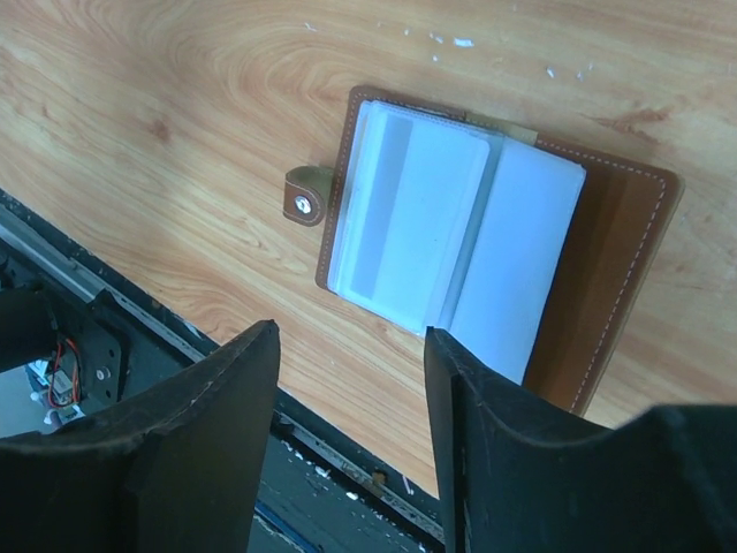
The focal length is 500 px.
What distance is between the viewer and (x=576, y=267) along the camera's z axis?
0.619 ft

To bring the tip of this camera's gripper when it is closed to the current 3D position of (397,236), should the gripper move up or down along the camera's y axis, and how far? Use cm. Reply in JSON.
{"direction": "up", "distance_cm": 3.5}

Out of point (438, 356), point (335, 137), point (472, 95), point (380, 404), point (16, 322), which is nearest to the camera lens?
point (438, 356)

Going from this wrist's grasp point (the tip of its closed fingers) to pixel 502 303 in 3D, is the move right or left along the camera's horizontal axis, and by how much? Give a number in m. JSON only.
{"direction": "right", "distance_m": 0.060}

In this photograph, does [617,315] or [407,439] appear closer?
[617,315]

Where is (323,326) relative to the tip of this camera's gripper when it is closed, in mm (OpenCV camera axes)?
(-19, 11, 126)

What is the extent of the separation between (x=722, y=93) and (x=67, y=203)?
41.2 centimetres

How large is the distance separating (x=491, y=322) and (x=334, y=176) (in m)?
0.104

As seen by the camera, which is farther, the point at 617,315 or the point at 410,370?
the point at 410,370

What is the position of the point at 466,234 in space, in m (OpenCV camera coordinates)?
(0.041, -0.018, 0.206)

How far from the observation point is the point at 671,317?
0.609 ft

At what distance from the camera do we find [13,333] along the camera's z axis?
373 mm

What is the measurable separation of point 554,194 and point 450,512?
0.120 metres

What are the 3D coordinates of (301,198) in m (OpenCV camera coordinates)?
(-0.031, -0.036, 0.229)

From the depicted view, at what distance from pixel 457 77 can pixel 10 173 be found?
395 mm

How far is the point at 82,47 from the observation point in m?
0.327

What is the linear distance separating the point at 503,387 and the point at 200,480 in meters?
0.056

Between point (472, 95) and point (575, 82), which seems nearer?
point (575, 82)

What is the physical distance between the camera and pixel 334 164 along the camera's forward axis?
248mm

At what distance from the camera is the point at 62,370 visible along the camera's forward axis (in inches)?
16.76

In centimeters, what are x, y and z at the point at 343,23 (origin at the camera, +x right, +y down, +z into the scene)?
(-1.1, -11.7, 22.7)

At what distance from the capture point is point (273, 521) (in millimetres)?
334

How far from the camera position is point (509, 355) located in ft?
0.648

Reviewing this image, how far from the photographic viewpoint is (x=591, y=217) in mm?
184

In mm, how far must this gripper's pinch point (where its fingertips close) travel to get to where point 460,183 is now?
88

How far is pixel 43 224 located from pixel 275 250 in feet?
0.846

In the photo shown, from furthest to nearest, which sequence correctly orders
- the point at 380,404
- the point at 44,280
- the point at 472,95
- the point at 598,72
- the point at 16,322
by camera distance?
the point at 44,280 > the point at 16,322 > the point at 380,404 > the point at 472,95 > the point at 598,72
